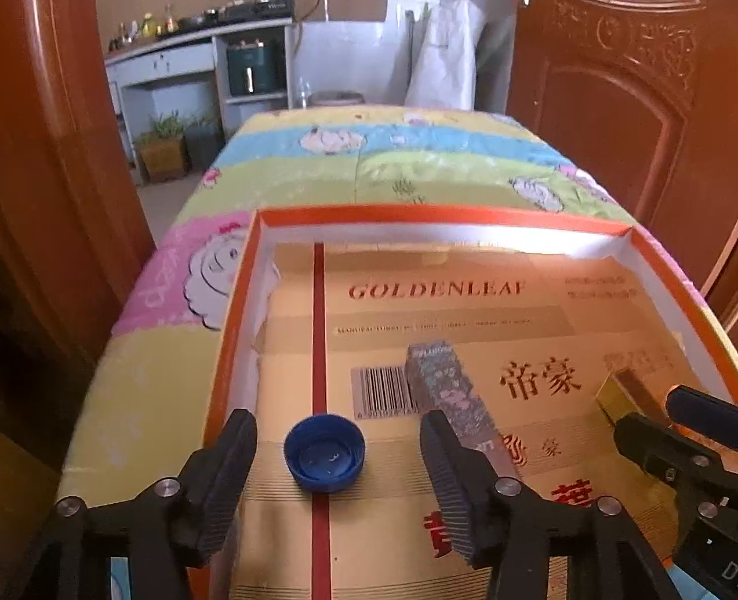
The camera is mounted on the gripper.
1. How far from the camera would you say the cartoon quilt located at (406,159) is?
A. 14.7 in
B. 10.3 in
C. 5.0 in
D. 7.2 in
A
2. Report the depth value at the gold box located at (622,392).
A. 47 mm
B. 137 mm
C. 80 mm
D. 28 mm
B
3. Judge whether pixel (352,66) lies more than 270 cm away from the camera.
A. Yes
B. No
B
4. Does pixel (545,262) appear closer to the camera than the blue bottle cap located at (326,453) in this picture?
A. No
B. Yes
A
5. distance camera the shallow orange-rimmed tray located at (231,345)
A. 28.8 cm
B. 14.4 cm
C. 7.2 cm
B
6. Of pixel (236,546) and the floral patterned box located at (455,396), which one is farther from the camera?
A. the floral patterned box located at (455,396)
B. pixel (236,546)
A
